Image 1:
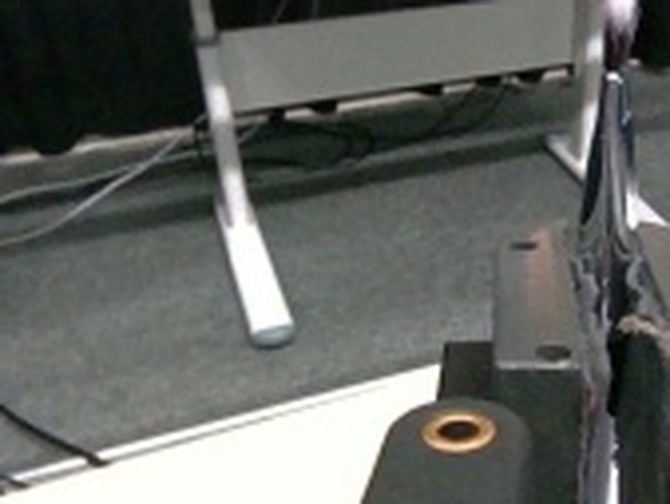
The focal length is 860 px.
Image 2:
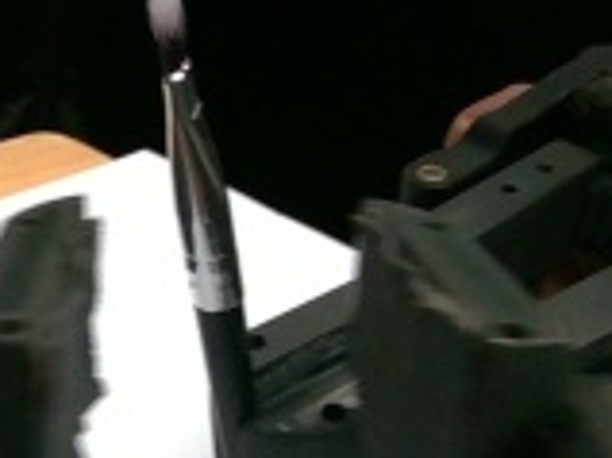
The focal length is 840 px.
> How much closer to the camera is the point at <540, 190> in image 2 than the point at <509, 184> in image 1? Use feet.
5.4 feet
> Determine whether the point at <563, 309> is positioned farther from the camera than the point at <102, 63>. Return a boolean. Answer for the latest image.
false
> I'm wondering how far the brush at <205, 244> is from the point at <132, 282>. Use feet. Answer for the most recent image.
about 1.3 feet
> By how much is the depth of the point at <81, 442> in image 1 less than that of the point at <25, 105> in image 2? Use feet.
0.7 feet
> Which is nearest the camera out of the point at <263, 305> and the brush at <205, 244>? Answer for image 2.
the brush at <205, 244>
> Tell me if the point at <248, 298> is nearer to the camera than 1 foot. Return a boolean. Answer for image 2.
false
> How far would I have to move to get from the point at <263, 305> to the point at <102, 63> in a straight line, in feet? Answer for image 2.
about 3.7 feet
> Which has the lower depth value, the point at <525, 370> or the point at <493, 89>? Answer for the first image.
the point at <525, 370>
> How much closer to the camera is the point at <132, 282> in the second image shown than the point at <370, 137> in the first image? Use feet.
5.1 feet
